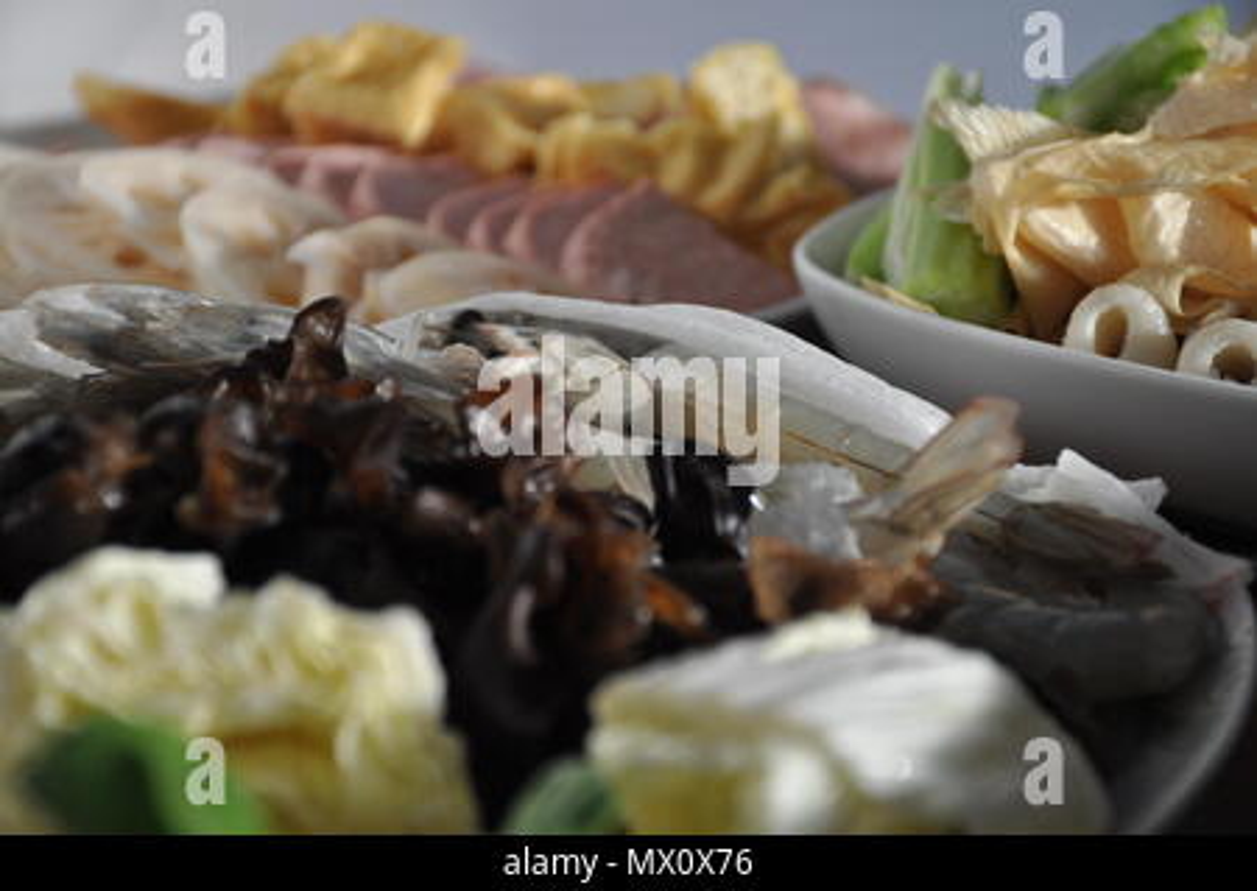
Q1. So how far away from us is the point at (x=685, y=473) in this picture?
A) 49 cm
B) 78 cm
A1. A

Q2. Which sits closer to the camera, the sliced luncheon meat @ (x=666, y=255) or the point at (x=730, y=506), in this frame?
A) the sliced luncheon meat @ (x=666, y=255)
B) the point at (x=730, y=506)
A2. B

Q3. How far would I have to move to get from the sliced luncheon meat @ (x=666, y=255) to the green leafy vegetable @ (x=939, y=238) in a straight line?
A) 28 cm
B) 15 cm
A3. B

Q4. What depth does the camera see the green leafy vegetable @ (x=939, y=238) at?
A) 42 cm
B) 97 cm
C) 64 cm
D) 27 cm
A4. C

Q5. Given the stack of sliced meat @ (x=537, y=222) and the point at (x=1185, y=386), return the one closer to the camera.
A) the point at (x=1185, y=386)
B) the stack of sliced meat @ (x=537, y=222)
A5. A

